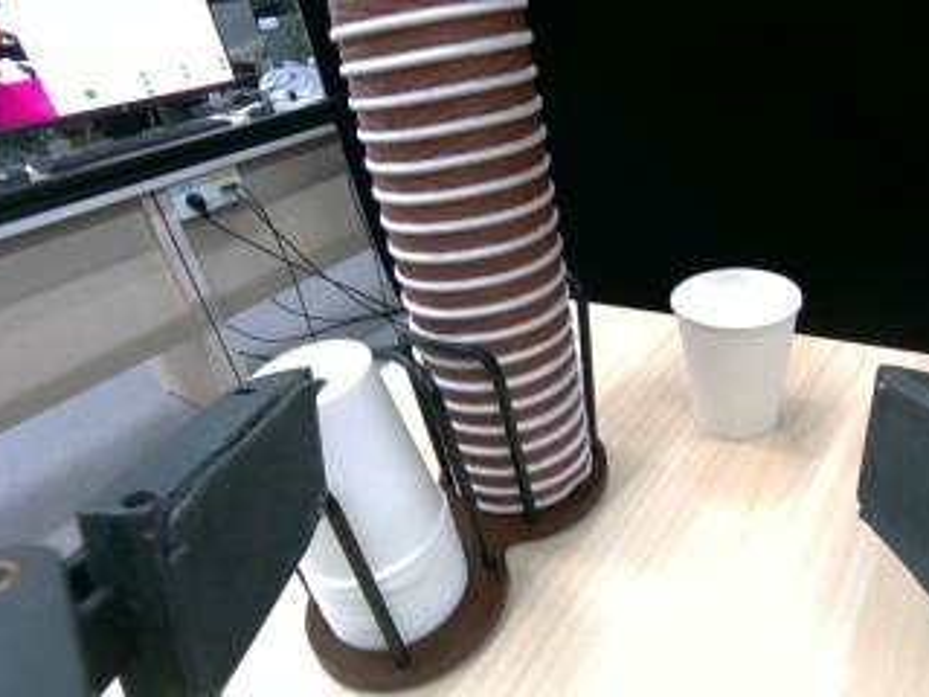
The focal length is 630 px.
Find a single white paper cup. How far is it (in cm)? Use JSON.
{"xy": [735, 349], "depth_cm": 35.9}
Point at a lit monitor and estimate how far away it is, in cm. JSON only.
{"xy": [88, 59], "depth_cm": 152.1}
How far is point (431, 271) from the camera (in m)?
0.297
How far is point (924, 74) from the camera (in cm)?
55.2
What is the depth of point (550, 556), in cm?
34.7
